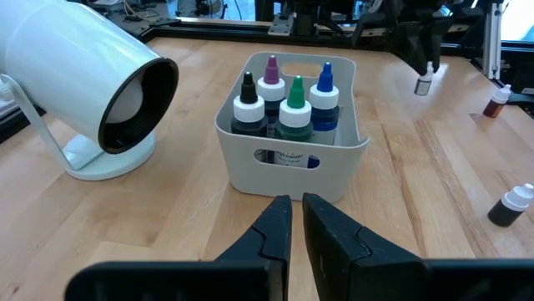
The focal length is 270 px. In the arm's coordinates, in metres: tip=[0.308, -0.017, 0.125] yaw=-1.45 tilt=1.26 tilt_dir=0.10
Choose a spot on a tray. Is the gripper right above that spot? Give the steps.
Tray: at (249, 146)
Where the gripper would land: below the picture
Offset right in the picture ≈ -0.023 m
Offset up in the picture ≈ 0.104 m
Picture right, in the arm's axes = (cos(yaw), sin(yaw)) = (cos(-1.45), sin(-1.45)) = (0.121, -0.993)
Picture up, in the arm's axes = (-sin(yaw), cos(yaw)) = (0.993, 0.121)
Move = offset right × picture right + offset up × picture up = -0.023 × (0.121, -0.993) + 0.104 × (0.993, 0.121) = (0.100, 0.035) m
Goal = tip + move = (0.308, -0.017) + (0.100, 0.035) = (0.408, 0.018) m
Distance to move = √(0.100² + 0.035²) = 0.106 m
Lined up (within 0.02 m)? 0.106 ≥ 0.02, so no
